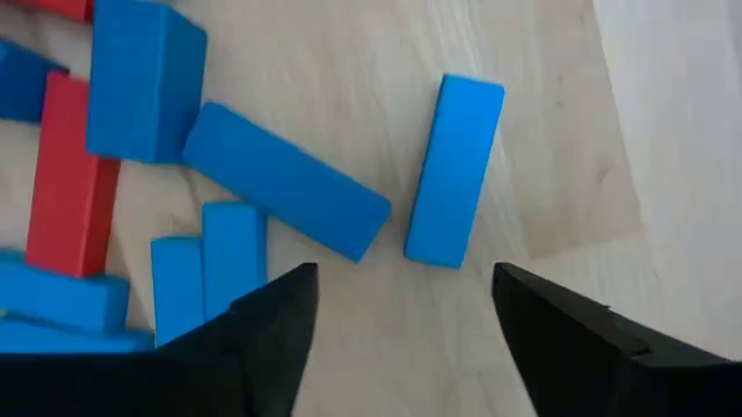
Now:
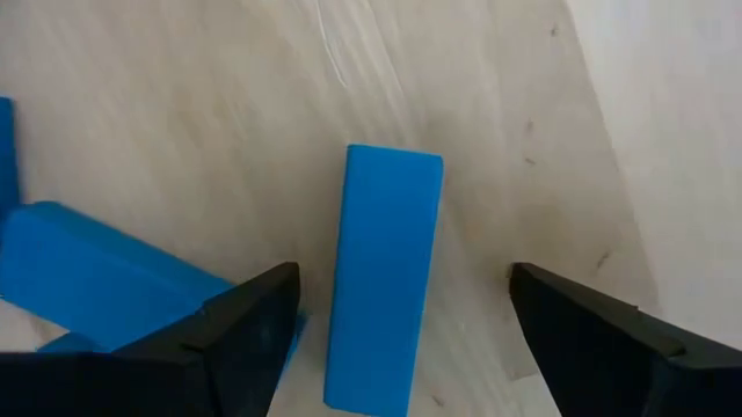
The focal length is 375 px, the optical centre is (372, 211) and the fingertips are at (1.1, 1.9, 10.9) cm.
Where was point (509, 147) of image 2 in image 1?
[545, 92]
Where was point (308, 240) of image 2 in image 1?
[405, 158]
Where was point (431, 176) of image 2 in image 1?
[495, 101]
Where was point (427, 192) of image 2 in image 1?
[490, 113]
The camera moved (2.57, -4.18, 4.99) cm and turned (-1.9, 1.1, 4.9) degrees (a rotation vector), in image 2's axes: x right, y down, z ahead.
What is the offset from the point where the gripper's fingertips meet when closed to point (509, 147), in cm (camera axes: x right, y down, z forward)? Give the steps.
Match in image 1: (545, 92)
Lens distortion: small
With the camera's turn undone = (545, 92) rotated by (1.9, -1.1, -4.9) degrees = (527, 65)
Disparity in y = 65 − 147 = -82 px
Pixels from centre = 65 − 211 = -146 px
Depth = (focal length × move down − pixels from centre × move ahead) ÷ disparity = (375 × (-4.18) − (-146) × 4.99) ÷ (-82) = (-1567.5 − (-728.54)) ÷ (-82) = -838.96 ÷ (-82) = 10.2 cm
Right of the camera = (x − centre x) × depth ÷ focal length = (509 − 372) × 10.2 ÷ 375 = 3.7 cm
Down from the camera = (y − centre y) × depth ÷ focal length = (147 − 211) × 10.2 ÷ 375 = -1.7 cm
Offset = (right, down, depth) − fingertips = (3.7, -1.7, 10.2) − (1.1, 1.9, 10.9) = (2.6, -3.6, -0.7) cm
Between the fingers? no
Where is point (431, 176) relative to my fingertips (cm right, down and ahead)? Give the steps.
Match in image 1: (495, 101)
Lens distortion: small
With the camera's turn undone = (495, 101) rotated by (1.9, -1.1, -4.9) degrees = (478, 78)
Disparity in y = 78 − 176 = -98 px
Pixels from centre = 78 − 211 = -133 px
Depth = (focal length × move down − pixels from centre × move ahead) ÷ disparity = (375 × (-4.18) − (-133) × 4.99) ÷ (-98) = (-1567.5 − (-663.67)) ÷ (-98) = -903.83 ÷ (-98) = 9.2 cm
Right of the camera = (x − centre x) × depth ÷ focal length = (431 − 372) × 9.2 ÷ 375 = 1.4 cm
Down from the camera = (y − centre y) × depth ÷ focal length = (176 − 211) × 9.2 ÷ 375 = -0.9 cm
Offset = (right, down, depth) − fingertips = (1.4, -0.9, 9.2) − (1.1, 1.9, 10.9) = (0.3, -2.8, -1.7) cm
Between the fingers? no
